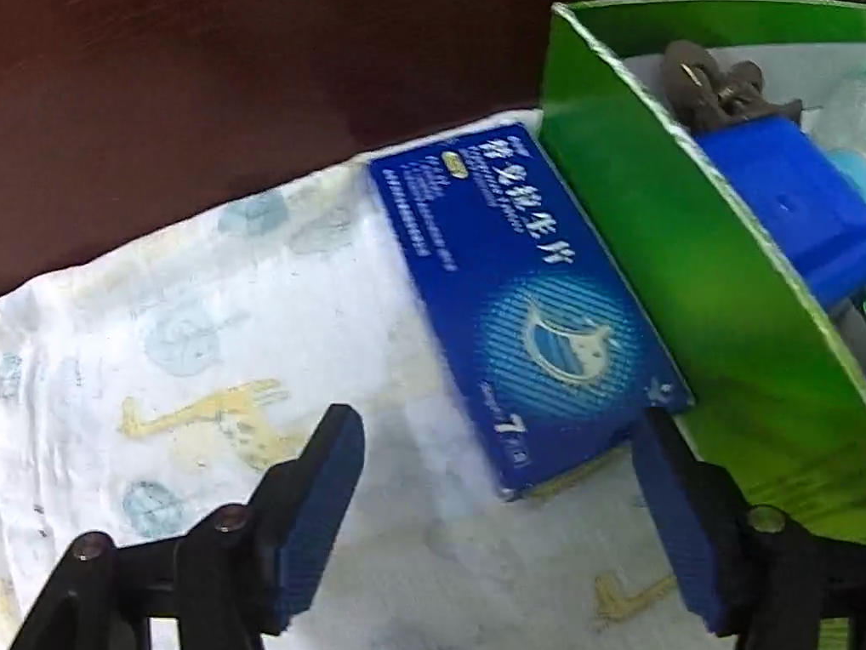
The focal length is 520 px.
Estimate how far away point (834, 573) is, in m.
0.064
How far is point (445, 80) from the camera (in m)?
0.169
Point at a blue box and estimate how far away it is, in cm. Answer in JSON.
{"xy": [554, 354], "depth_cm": 14.0}
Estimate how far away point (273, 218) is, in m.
0.167
